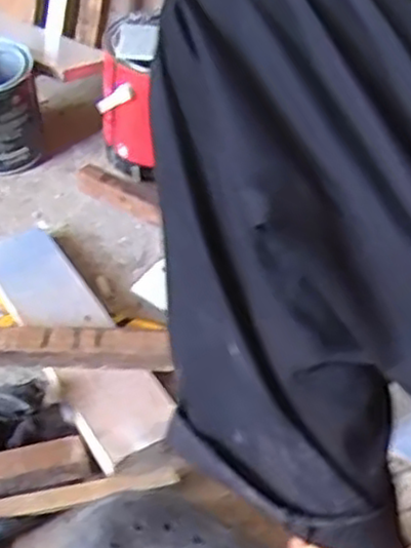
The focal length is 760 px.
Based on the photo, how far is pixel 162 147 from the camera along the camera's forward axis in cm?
46.2

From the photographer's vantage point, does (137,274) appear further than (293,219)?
Yes

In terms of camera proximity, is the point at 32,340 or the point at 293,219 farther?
the point at 32,340

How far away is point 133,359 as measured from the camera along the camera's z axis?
2.248ft

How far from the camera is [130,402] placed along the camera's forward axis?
66.8cm

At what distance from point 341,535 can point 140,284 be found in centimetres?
40.6

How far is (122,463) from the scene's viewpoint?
63.4 centimetres

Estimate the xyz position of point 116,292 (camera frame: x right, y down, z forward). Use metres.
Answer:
(-0.098, 0.021, 0.822)

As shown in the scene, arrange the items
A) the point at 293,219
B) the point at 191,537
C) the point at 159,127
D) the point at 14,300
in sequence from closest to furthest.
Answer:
the point at 293,219 < the point at 159,127 < the point at 191,537 < the point at 14,300

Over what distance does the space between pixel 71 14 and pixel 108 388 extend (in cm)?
59.3

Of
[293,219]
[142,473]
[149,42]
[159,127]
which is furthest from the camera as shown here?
[149,42]

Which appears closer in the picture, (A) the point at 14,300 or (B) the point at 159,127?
(B) the point at 159,127

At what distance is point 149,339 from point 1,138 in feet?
1.17

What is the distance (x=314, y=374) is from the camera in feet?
1.48

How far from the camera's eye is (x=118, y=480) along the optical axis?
639mm

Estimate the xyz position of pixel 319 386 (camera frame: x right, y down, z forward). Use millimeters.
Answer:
(66, 66, 453)

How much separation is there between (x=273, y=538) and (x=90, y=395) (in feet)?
0.66

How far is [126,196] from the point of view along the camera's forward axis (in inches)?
34.33

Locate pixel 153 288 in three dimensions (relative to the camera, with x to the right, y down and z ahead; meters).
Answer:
(-0.057, 0.016, 0.819)

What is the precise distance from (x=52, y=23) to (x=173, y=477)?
0.69 m

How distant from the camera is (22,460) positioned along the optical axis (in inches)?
25.54

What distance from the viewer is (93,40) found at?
1015mm

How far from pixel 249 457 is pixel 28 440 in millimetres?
227
